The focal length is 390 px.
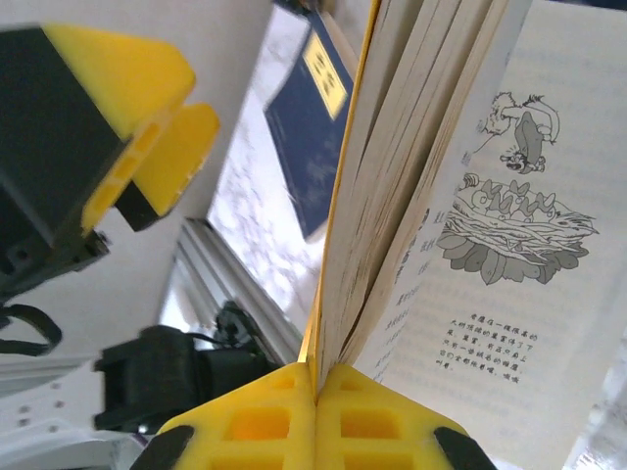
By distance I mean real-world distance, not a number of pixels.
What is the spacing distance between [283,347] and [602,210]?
297 mm

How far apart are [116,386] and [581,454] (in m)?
0.33

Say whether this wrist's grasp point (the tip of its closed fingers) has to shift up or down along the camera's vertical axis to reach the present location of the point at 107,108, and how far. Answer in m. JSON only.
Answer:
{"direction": "up", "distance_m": 0.071}

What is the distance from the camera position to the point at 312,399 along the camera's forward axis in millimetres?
73

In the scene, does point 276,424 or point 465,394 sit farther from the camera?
point 465,394

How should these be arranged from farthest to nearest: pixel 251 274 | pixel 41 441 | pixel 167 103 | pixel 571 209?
pixel 251 274 > pixel 41 441 > pixel 571 209 > pixel 167 103

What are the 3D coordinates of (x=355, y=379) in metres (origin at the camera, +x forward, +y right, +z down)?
(0.081, 0.009, 0.030)

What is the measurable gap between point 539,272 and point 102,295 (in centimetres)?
61.1

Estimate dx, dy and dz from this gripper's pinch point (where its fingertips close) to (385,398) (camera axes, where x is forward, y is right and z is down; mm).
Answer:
(-20, 13, -6)

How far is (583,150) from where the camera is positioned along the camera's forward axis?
20.0 centimetres

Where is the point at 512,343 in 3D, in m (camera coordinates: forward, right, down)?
(0.214, 0.111, 0.059)

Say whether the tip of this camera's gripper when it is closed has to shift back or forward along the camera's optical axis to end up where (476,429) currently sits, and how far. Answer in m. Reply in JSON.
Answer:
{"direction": "forward", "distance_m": 0.122}

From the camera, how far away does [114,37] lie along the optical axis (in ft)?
0.35

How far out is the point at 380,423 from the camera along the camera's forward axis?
71 millimetres

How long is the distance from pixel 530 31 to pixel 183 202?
1.707 feet

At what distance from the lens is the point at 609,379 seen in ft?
0.61

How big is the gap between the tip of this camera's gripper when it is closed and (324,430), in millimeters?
31

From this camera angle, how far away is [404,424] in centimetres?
6.5

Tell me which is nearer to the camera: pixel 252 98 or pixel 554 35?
pixel 554 35

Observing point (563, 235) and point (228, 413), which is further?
point (563, 235)

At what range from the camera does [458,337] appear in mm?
227

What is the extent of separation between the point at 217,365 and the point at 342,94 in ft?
0.90

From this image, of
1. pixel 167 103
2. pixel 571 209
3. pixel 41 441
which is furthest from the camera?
pixel 41 441

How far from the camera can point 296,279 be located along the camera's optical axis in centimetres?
38.7

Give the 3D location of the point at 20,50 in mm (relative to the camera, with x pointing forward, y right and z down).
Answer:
(97, -74, -48)

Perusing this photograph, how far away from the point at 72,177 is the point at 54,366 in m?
0.62

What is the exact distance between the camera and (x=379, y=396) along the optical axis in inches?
2.91
